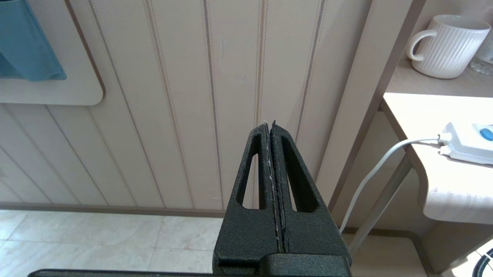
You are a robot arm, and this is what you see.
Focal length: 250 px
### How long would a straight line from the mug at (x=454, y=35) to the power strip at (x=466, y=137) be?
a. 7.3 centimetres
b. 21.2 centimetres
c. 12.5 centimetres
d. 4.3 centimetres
b.

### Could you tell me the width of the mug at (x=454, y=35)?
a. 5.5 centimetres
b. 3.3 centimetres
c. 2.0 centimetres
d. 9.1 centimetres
d.

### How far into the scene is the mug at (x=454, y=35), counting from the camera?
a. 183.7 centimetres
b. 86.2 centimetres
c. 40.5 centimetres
c.

